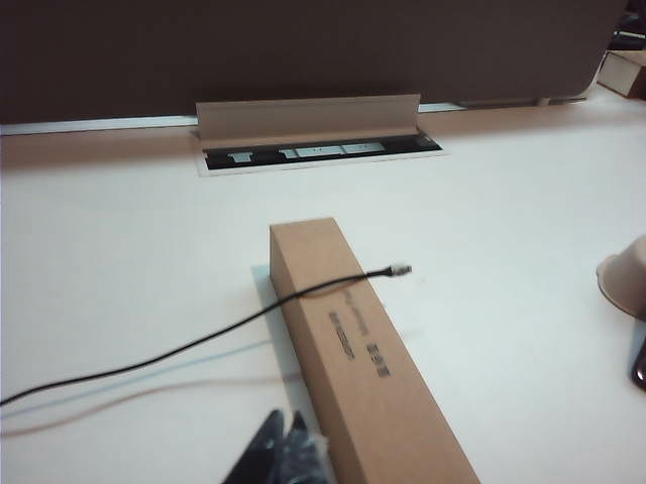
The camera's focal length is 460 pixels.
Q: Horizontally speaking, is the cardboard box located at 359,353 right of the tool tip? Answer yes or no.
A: yes
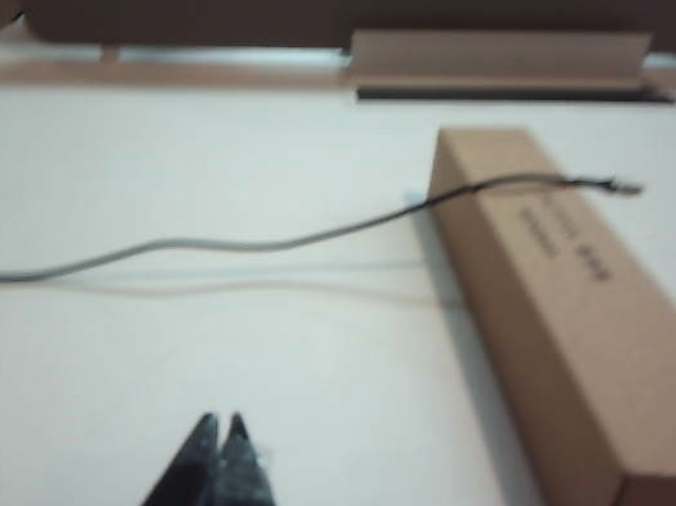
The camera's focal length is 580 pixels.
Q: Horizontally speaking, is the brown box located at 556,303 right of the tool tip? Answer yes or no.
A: yes
